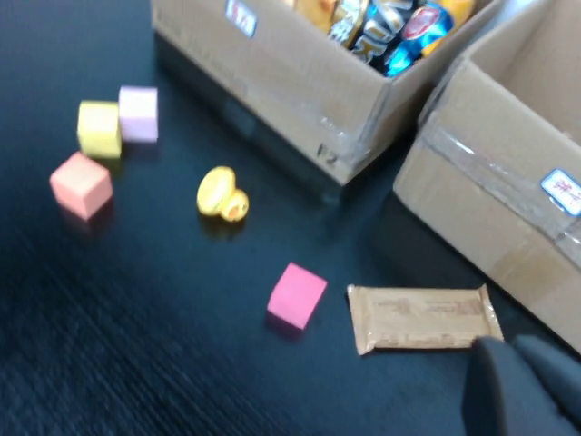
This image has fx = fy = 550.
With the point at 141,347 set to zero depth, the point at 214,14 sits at 100 mm.
